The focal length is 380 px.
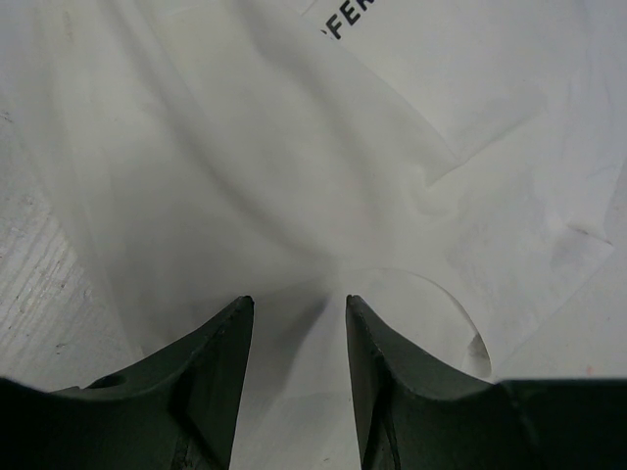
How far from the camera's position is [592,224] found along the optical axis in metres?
0.215

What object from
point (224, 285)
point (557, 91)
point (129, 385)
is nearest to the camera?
point (129, 385)

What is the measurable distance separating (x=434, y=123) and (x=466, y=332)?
10.7 cm

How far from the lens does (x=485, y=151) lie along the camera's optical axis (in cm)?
17.6

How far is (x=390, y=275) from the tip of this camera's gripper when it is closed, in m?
0.047

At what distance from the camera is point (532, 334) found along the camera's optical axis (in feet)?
0.713

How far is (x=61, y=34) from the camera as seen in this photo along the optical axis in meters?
0.112

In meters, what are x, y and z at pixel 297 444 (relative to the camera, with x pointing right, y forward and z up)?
(-0.010, 0.173, -0.094)

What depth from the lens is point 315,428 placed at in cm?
17.5

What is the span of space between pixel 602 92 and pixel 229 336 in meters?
0.217

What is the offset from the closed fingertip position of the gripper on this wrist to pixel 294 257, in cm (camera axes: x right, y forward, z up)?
(-0.2, 0.5, 1.7)

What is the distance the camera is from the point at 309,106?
0.143 metres

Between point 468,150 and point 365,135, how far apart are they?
5.3 cm

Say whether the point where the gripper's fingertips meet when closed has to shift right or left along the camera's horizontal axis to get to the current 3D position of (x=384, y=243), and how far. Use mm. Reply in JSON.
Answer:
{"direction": "right", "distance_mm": 36}

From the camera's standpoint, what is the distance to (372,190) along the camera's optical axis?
0.160m

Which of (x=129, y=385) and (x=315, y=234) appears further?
(x=315, y=234)

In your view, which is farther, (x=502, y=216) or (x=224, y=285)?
(x=502, y=216)

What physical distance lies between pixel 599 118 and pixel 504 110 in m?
0.066

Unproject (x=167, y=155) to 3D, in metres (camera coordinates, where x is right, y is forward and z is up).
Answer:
(-0.052, 0.129, 0.028)

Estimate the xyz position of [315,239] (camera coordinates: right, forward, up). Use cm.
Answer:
(-0.2, 15.5, 0.0)

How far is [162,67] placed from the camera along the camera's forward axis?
0.123 metres

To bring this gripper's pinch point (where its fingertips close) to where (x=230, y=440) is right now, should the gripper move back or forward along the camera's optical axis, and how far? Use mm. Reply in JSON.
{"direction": "back", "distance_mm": 37}

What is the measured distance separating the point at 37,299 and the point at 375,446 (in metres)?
0.116

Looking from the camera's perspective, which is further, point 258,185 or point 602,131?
point 602,131

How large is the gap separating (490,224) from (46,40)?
18.8cm

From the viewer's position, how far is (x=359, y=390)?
10.5 centimetres

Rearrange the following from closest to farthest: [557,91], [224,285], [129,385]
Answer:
[129,385]
[224,285]
[557,91]
